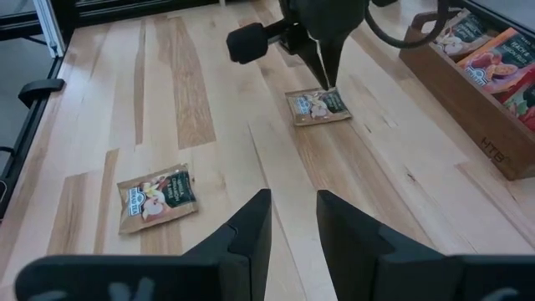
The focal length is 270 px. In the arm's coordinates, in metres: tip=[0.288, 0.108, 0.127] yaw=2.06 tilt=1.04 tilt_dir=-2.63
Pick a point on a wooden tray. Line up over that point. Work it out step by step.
Wooden tray: at (504, 138)
Spot straight below the gripper: (288, 286)
Error right in the image ≈ 0.224 m
Error up in the image ≈ 0.130 m
Image right, in the arm's axes = (cos(yaw), sin(yaw)) = (cos(2.06), sin(2.06)) = (-0.470, 0.883)
Image up, in the arm's axes = (-sin(yaw), cos(yaw)) = (-0.883, -0.470)
Move = error right × image right + error up × image up = 0.224 × (-0.470, 0.883) + 0.130 × (-0.883, -0.470) = (-0.220, 0.137) m
Goal = tip + move = (0.288, 0.108) + (-0.220, 0.137) = (0.068, 0.245) m
Distance to move = √((-0.220)² + 0.137²) = 0.259 m
Lined up before moving (within 0.02 m)? 0.259 ≥ 0.02, so no
